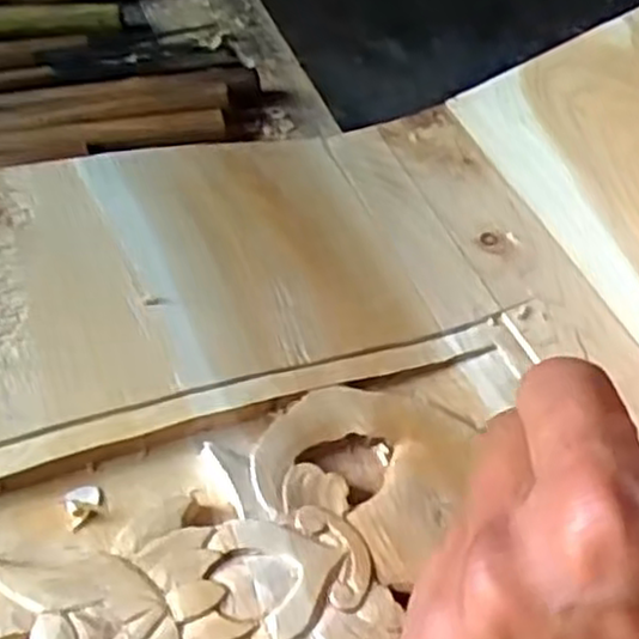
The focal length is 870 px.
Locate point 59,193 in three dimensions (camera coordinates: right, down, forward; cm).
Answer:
(-10.3, -5.0, 35.4)

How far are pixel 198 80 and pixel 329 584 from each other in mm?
312

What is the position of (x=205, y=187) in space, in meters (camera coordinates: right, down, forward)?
(-0.048, -0.056, 0.376)

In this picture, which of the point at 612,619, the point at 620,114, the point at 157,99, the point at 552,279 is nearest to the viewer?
the point at 612,619

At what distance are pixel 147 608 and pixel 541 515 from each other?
0.391 ft

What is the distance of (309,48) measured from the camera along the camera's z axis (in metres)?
1.351

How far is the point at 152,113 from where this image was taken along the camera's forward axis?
0.462 m

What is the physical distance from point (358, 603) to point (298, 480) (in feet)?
0.145

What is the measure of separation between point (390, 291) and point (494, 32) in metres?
1.154

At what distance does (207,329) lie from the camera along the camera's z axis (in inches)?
12.53

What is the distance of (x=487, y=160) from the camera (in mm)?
417

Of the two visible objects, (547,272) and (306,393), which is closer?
(306,393)

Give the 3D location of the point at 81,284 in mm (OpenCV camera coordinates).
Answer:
(-86, -13, 322)

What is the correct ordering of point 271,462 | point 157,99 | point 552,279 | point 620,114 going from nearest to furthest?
point 271,462 → point 552,279 → point 620,114 → point 157,99

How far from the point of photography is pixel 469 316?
1.161 ft

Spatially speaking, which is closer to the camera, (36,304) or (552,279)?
(36,304)

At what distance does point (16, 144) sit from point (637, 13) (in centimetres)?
33.0

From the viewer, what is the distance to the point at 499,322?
35.4 centimetres

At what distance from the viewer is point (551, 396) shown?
0.670 feet

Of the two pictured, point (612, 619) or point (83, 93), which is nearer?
point (612, 619)

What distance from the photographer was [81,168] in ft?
1.198

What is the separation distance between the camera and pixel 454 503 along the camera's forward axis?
0.937 ft
